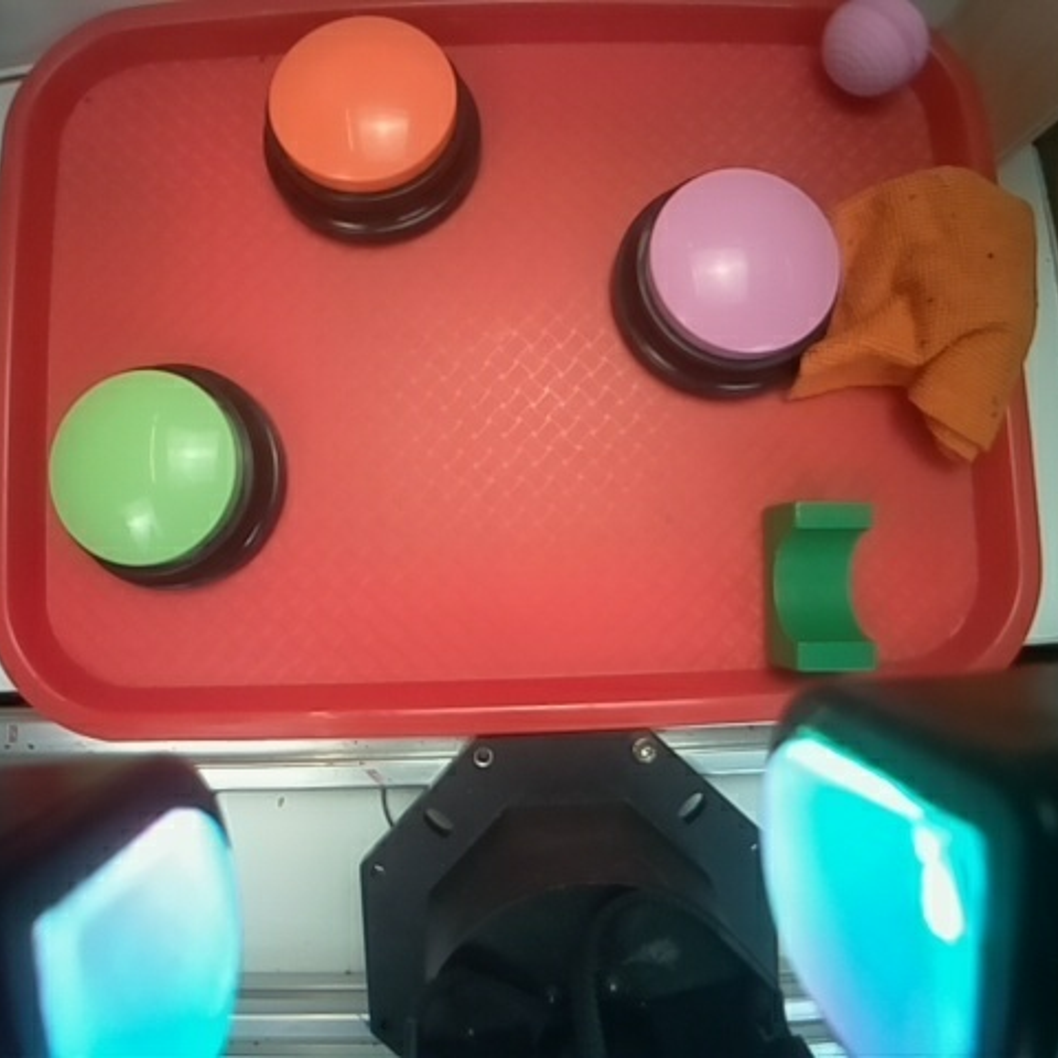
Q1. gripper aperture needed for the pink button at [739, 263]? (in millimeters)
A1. I'd estimate 71 millimeters.

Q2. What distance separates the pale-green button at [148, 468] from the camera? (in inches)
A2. Roughly 9.9 inches.

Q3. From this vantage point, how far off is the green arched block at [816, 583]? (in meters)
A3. 0.271 meters from the camera.

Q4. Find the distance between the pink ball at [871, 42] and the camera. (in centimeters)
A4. 27.3 centimeters.

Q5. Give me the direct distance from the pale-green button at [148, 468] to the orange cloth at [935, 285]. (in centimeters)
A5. Estimated: 28.9 centimeters.

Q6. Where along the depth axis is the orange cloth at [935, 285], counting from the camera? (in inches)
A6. Looks like 10.0 inches.

